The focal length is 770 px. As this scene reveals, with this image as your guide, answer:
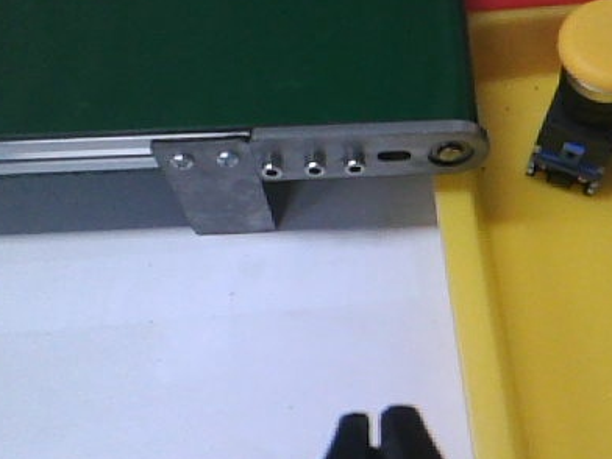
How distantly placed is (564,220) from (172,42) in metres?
0.168

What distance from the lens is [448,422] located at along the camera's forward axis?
281 millimetres

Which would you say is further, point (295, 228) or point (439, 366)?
point (295, 228)

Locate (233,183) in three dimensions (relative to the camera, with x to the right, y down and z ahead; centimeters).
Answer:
(-2.6, -1.7, 28.4)

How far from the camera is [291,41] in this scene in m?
0.275

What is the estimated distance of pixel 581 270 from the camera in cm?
30.1

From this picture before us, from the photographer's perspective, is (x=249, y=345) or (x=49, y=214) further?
(x=49, y=214)

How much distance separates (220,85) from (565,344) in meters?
0.160

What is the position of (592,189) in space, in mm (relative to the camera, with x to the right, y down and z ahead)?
(117, -16, 307)

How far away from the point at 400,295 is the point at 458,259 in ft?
0.121

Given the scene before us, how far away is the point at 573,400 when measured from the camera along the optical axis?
0.279m

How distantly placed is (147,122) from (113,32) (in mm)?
40

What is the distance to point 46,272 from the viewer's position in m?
0.324

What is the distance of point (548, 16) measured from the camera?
321 mm

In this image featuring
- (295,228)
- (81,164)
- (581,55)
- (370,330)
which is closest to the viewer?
(581,55)

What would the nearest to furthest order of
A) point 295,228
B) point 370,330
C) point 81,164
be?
point 81,164 < point 370,330 < point 295,228

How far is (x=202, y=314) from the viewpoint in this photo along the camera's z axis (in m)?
0.310

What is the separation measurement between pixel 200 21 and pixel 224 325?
0.115m

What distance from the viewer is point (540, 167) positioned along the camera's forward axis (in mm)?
309

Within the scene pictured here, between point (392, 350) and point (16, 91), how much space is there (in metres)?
0.162

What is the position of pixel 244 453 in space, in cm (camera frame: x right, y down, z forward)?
(-2.3, 8.3, 28.4)

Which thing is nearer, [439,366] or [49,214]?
[439,366]

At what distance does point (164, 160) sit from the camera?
0.270m
